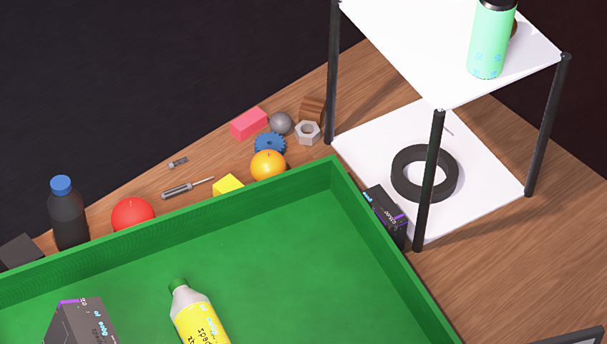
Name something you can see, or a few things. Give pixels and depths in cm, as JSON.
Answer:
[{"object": "nut", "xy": [307, 127], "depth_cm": 190.5}]

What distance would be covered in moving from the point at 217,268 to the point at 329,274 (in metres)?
0.173

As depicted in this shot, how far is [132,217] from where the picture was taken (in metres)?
1.708

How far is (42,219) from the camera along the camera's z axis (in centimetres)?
257.4

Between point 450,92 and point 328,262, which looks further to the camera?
point 328,262

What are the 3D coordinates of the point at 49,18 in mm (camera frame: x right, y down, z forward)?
(-690, -415, 3023)

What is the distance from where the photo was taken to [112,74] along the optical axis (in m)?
2.889

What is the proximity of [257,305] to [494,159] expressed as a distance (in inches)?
19.42

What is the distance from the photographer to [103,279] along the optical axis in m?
1.702

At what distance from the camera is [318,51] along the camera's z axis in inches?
116.59

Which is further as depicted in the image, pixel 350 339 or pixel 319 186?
pixel 319 186

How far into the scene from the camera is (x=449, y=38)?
161.8 cm

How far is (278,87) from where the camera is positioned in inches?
113.08

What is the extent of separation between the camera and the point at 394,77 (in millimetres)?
2007

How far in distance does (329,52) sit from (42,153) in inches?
46.85

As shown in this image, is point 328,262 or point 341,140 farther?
point 341,140

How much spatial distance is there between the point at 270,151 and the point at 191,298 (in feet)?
1.030

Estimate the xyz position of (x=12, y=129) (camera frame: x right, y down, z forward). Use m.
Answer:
(-0.721, -0.106, 2.755)
